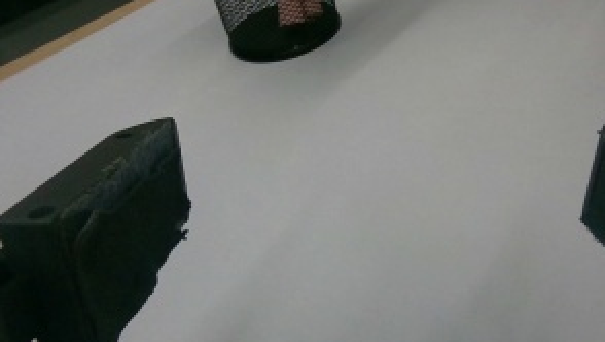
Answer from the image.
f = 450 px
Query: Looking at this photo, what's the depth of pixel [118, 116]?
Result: 30 cm
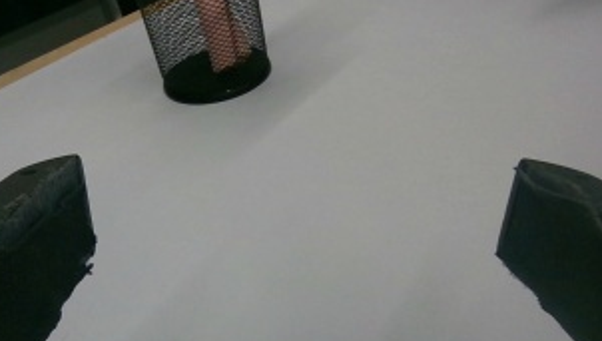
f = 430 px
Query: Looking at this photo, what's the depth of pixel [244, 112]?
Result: 29 cm
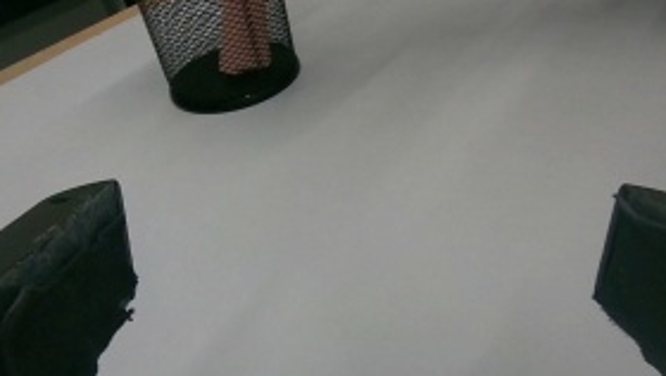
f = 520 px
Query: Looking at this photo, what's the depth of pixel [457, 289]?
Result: 18 cm
